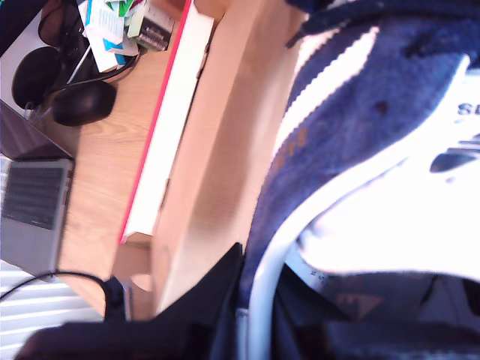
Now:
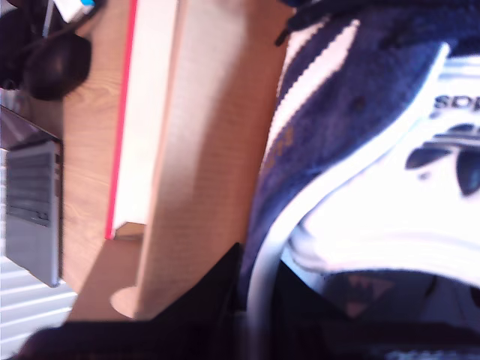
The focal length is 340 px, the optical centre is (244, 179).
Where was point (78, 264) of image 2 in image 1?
[75, 262]
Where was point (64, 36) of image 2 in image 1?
[96, 82]
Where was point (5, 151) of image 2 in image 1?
[9, 161]
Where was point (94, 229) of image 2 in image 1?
[97, 233]
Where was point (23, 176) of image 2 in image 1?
[29, 184]
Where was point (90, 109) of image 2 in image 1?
[108, 139]
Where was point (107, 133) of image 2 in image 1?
[122, 160]
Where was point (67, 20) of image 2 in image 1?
[100, 70]
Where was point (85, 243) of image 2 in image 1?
[86, 245]
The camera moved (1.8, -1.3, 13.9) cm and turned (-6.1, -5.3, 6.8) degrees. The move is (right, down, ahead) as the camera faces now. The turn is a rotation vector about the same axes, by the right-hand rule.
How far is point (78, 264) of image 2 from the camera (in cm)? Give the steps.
In image 1: (75, 262)
Lens distortion: small
Without the rotation = (75, 262) rotated by (6.1, 5.3, -6.8) degrees = (124, 238)
Shift in x = 124 - 78 = 46 px
Pixels from centre = 124 - 244 = -120 px
Depth = (focal length * move right - pixels from centre * move ahead) / shift = (340 * 1.8 - (-120) * 13.9) / 46 = (612 - (-1668)) / 46 = 2280 / 46 = 49.6 cm
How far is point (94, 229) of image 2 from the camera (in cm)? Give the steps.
In image 1: (97, 233)
Lens distortion: small
Without the rotation = (97, 233) rotated by (6.1, 5.3, -6.8) degrees = (139, 210)
Shift in x = 139 - 94 = 45 px
Pixels from centre = 139 - 244 = -105 px
Depth = (focal length * move right - pixels from centre * move ahead) / shift = (340 * 1.8 - (-105) * 13.9) / 45 = (612 - (-1459.5)) / 45 = 2071.5 / 45 = 46.0 cm
